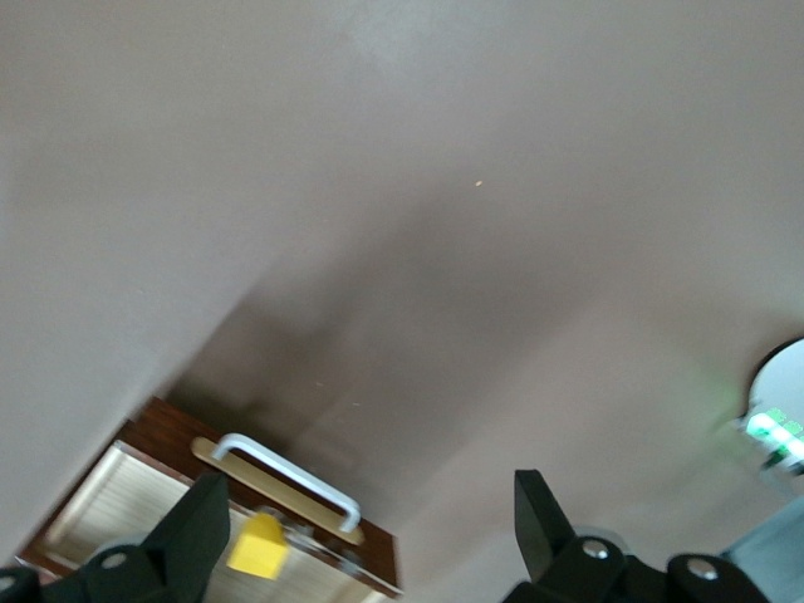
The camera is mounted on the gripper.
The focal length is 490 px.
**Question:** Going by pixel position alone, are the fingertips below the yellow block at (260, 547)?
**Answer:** no

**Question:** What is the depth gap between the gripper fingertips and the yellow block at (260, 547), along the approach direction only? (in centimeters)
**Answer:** 29.4

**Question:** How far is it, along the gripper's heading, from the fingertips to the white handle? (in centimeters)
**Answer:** 30.1

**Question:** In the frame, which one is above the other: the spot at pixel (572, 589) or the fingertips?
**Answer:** the fingertips

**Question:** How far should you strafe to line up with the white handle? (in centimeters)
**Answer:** 15.5 left

